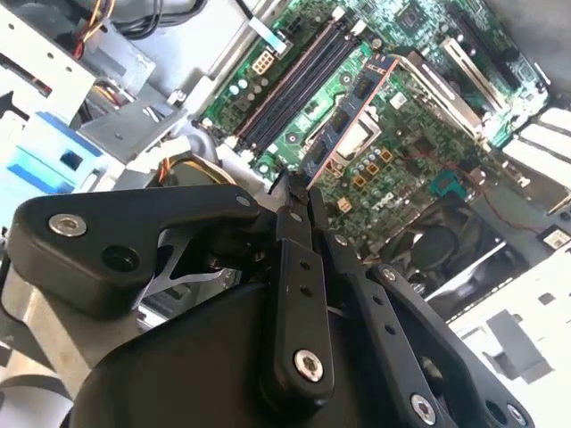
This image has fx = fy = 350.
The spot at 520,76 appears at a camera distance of 32.4 cm.
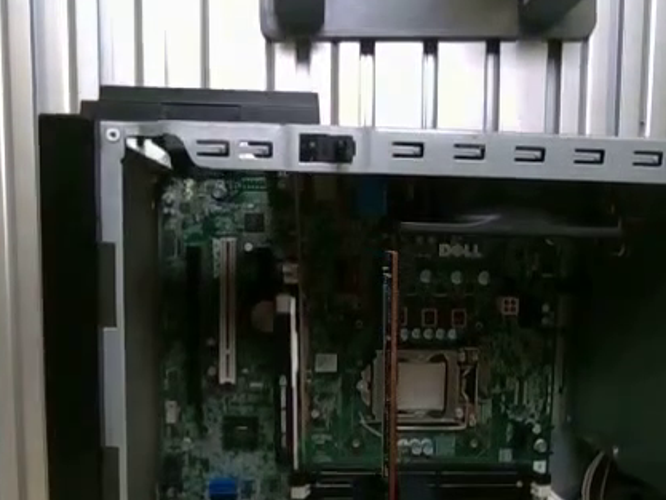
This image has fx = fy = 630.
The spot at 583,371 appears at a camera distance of 37.3 cm.
